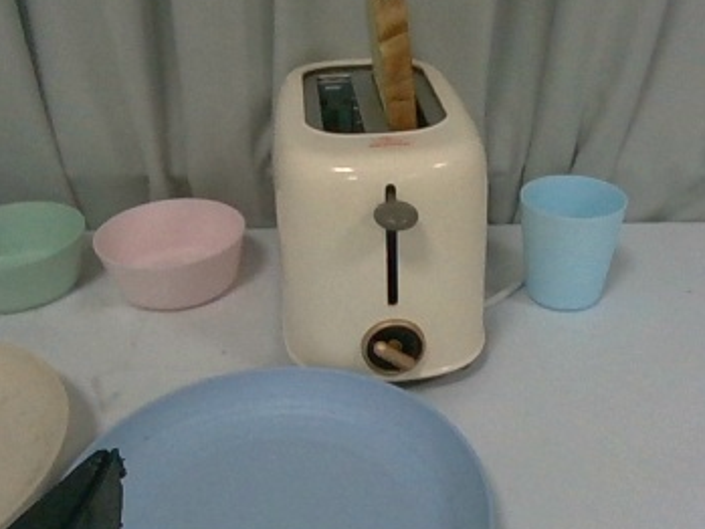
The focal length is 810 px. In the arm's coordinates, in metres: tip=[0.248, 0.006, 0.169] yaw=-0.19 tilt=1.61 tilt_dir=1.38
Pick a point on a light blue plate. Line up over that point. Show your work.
Light blue plate: pixel (308, 511)
Where the gripper would land: below the image
Offset right in the image ≈ -0.040 m
Offset up in the image ≈ 0.245 m
Image right, in the arm's axes = (cos(yaw), sin(yaw)) = (cos(-0.19), sin(-0.19)) = (0.982, -0.189)
Image up, in the arm's axes = (-sin(yaw), cos(yaw)) = (0.189, 0.982)
Move = offset right × image right + offset up × image up = -0.040 × (0.982, -0.189) + 0.245 × (0.189, 0.982) = (0.007, 0.248) m
Goal = tip + move = (0.248, 0.006) + (0.007, 0.248) = (0.255, 0.254) m
Distance to move = √(0.007² + 0.248²) = 0.248 m
Lined up before moving (within 0.02 m)? 0.248 ≥ 0.02, so no
